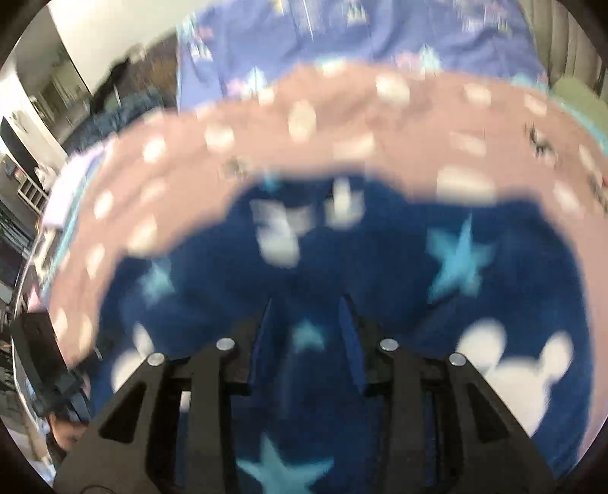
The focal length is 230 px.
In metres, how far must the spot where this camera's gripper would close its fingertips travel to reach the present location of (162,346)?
0.111

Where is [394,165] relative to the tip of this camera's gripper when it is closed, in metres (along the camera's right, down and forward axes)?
(0.106, -0.128, 0.124)

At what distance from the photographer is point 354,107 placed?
0.373 m

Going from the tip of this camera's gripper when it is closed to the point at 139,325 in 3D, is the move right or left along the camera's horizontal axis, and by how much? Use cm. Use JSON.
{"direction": "left", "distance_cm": 13.7}

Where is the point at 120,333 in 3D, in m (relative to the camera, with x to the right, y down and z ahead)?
(-0.166, 0.082, 0.151)

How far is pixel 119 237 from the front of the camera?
0.307 meters

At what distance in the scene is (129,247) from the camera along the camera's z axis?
0.266m

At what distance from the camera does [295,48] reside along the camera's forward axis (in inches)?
23.11

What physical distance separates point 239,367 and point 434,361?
0.226 feet

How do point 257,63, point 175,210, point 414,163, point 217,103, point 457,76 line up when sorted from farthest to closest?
point 257,63 → point 217,103 → point 457,76 → point 175,210 → point 414,163

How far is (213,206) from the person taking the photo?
27.7 centimetres

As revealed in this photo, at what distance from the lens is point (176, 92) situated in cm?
70.5

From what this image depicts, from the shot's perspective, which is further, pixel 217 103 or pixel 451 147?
pixel 217 103

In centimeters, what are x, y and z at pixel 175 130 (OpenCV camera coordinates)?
(-33.6, -29.2, 49.5)

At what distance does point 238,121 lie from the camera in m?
0.493

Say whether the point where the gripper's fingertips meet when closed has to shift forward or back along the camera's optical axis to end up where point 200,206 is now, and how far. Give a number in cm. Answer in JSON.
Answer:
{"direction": "forward", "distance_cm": 15.3}

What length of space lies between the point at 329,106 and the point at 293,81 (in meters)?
0.136

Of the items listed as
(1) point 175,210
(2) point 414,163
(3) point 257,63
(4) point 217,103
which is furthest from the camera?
(3) point 257,63

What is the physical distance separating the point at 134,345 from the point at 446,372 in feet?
0.694

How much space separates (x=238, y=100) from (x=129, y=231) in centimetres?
45.3

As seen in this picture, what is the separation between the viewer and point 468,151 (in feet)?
0.840

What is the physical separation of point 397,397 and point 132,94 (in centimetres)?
134.9

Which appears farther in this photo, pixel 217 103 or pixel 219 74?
pixel 219 74

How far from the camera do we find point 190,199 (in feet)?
0.993

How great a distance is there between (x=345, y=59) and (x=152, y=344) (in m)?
0.834

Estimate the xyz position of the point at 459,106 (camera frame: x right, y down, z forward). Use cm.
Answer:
(29.4, -25.8, 31.7)

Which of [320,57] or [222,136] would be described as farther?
[320,57]
